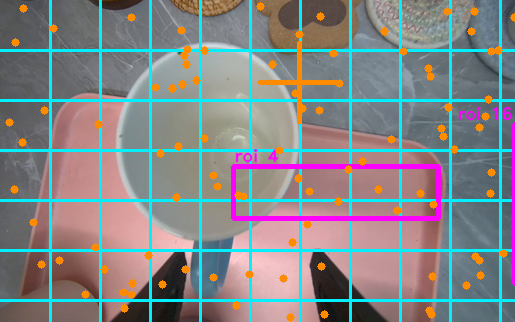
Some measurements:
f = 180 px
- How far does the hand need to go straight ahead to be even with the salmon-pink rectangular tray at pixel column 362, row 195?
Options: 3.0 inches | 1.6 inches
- 3.0 inches
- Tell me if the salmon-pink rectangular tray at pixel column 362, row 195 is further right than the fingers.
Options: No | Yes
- Yes
